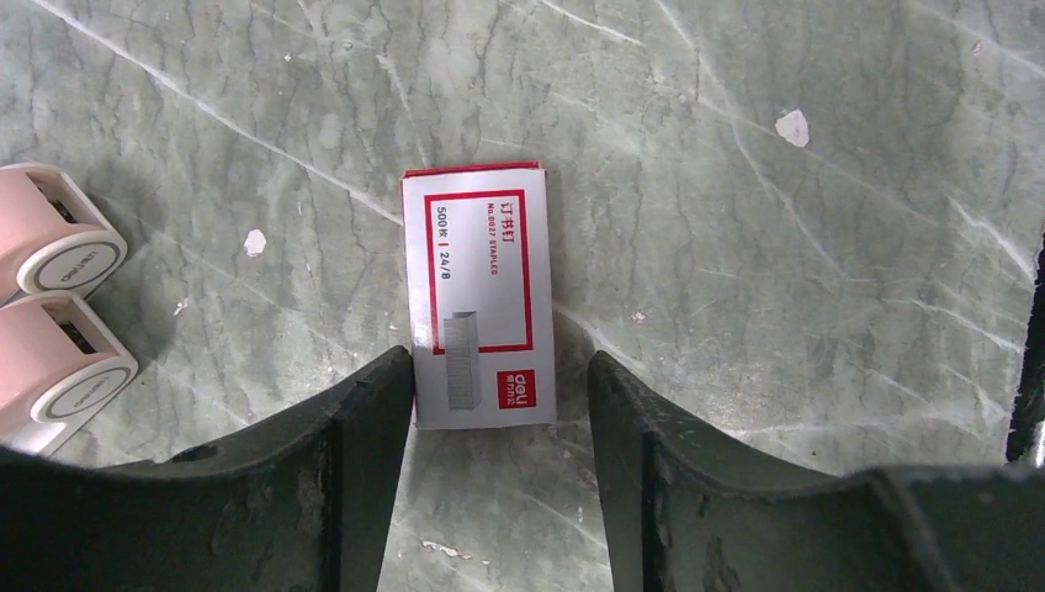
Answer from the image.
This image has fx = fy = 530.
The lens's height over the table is 15.4 cm.
